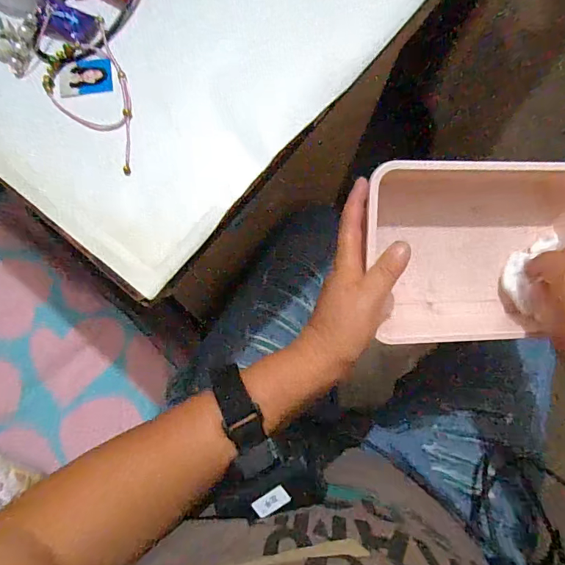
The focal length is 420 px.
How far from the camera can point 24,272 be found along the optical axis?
54.9 cm

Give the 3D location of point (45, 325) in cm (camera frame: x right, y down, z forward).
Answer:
(-29.2, 5.2, 52.8)

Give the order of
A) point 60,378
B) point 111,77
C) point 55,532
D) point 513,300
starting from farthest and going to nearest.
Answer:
point 60,378 → point 513,300 → point 111,77 → point 55,532

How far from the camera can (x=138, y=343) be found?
0.55m

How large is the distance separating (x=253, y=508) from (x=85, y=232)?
20.7 centimetres

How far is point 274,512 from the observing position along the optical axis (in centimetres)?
27.8

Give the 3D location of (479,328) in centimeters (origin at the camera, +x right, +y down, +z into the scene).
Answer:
(18.0, 4.1, 38.9)

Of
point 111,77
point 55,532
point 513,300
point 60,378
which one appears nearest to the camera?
point 55,532

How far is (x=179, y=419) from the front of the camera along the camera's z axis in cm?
32.0

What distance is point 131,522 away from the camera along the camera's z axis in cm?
27.7

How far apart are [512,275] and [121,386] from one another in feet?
1.51

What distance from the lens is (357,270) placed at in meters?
0.32

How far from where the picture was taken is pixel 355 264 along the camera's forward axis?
1.062 feet

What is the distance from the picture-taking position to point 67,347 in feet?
1.75

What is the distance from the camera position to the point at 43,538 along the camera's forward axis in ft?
0.85

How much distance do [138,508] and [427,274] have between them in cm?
29.1

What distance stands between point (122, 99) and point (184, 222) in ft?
0.33

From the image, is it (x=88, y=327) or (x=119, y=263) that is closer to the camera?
(x=119, y=263)

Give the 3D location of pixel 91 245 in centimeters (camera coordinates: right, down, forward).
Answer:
(-12.2, -2.4, 27.1)

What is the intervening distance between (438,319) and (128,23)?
350 mm

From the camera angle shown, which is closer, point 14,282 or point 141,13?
point 141,13

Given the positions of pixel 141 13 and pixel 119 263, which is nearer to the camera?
pixel 119 263
